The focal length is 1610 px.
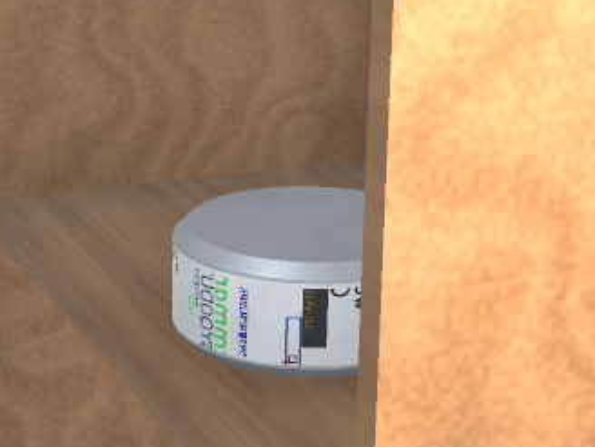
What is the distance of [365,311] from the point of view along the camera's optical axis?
332mm

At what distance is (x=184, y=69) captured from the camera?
64.9cm

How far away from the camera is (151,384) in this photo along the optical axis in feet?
1.521

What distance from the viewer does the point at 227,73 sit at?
65.8 cm

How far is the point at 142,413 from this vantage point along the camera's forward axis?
68.6cm

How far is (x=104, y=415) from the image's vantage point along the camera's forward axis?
0.679 meters

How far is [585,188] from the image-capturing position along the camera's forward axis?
339mm

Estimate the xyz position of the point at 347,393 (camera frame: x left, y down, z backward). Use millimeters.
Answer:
(-14, 48, -459)

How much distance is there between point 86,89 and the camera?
634 millimetres

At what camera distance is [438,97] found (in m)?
0.317
